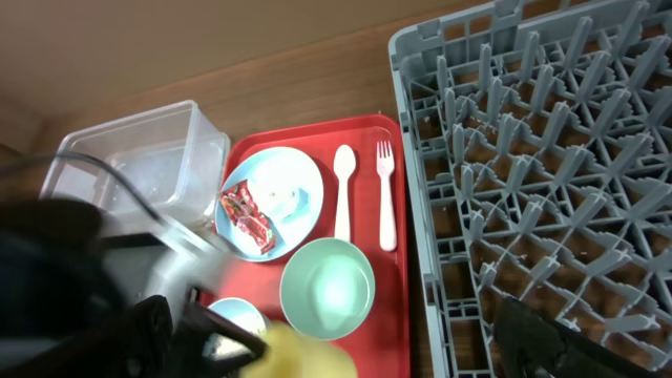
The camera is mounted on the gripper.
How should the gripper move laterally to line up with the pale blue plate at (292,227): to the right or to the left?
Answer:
Left
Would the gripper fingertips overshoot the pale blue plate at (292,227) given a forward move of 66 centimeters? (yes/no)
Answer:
Yes
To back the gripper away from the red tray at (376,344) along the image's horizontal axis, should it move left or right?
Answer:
Left
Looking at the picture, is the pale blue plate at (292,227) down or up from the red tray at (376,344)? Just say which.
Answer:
Up
